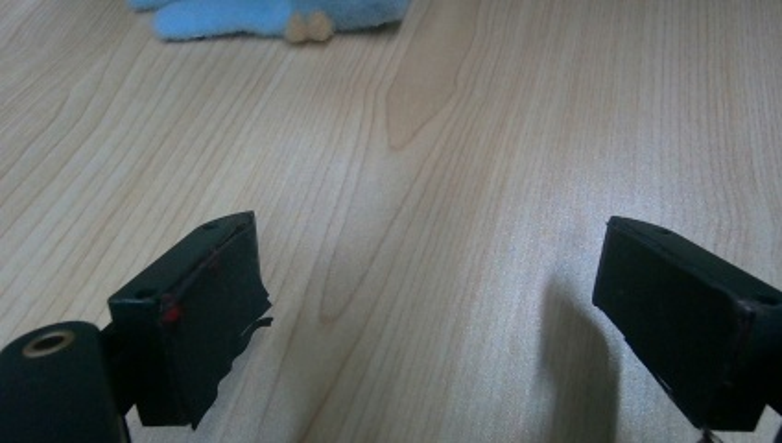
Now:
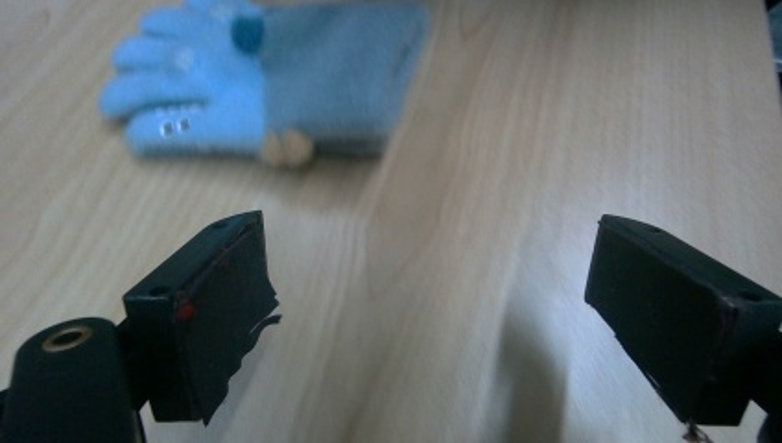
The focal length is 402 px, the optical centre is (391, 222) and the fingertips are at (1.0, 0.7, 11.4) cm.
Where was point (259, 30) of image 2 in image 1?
out of view
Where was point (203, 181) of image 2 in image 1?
[227, 57]
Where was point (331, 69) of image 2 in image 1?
out of view
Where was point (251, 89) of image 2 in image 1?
out of view
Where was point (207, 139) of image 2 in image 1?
[231, 17]
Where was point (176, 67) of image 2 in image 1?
out of view
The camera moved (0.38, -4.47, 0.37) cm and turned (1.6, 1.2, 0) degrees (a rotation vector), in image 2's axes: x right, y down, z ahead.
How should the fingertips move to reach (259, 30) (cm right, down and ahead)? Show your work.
Match in image 1: out of view, so can't triangulate
Depth ~ 15.2 cm
Right of the camera = (x - centre x) * depth / focal length = (259 - 391) * 15.2 / 402 = -5.0 cm
Down from the camera = (y - centre y) * depth / focal length = (30 - 222) * 15.2 / 402 = -7.3 cm
From the fingertips = (right, down, depth) - fingertips = (-5.0, -7.3, 15.2) - (1.0, 0.7, 11.4) = (-6.0, -8.0, 3.8) cm
Between the fingers? no
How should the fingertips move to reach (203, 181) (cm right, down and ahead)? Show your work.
Match in image 1: (227, 57)
Lens distortion: small
With the camera's turn undone = (227, 57) rotated by (-1.6, -1.2, 0) degrees = (219, 69)
Parallax in y = 69 - 181 = -112 px
Pixels from centre = 69 - 222 = -153 px
Depth = (focal length * move down - pixels from centre * move ahead) / parallax = (402 * (-4.47) - (-153) * 0.37) / (-112) = (-1796.94 - (-56.61)) / (-112) = -1740.33 / (-112) = 15.5 cm
Right of the camera = (x - centre x) * depth / focal length = (203 - 391) * 15.5 / 402 = -7.2 cm
Down from the camera = (y - centre y) * depth / focal length = (181 - 222) * 15.5 / 402 = -1.6 cm
From the fingertips = (right, down, depth) - fingertips = (-7.2, -1.6, 15.5) - (1.0, 0.7, 11.4) = (-8.2, -2.3, 4.1) cm
Between the fingers? no
